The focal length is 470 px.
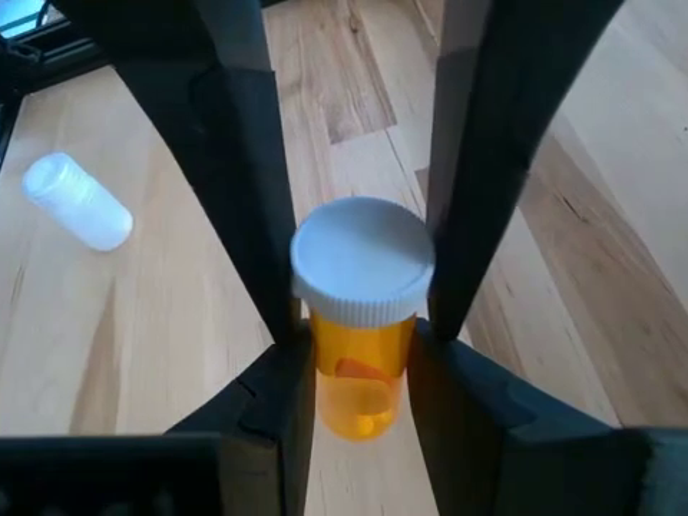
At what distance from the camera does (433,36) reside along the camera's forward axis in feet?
1.06

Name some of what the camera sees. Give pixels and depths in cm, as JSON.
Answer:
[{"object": "orange medicine bottle", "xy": [357, 386], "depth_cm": 9.9}]

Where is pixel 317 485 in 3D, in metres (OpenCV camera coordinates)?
(-0.012, 0.097, 0.197)

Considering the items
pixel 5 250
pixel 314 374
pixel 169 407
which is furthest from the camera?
pixel 5 250

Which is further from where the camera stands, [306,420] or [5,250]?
[5,250]

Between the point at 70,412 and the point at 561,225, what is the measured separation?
0.27 m

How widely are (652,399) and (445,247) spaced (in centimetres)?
16.2

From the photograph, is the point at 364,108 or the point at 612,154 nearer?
the point at 612,154

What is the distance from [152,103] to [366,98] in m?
0.27

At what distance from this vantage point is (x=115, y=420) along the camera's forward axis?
0.761 feet

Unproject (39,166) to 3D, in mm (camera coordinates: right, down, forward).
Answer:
(-172, -51, 250)

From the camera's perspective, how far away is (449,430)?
0.08 meters

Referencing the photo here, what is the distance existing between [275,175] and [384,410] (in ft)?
0.20

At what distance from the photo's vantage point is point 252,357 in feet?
0.77

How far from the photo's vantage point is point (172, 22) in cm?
5.4

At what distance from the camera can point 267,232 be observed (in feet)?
0.24

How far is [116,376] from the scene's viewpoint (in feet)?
0.80

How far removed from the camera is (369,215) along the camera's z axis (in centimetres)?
8.5
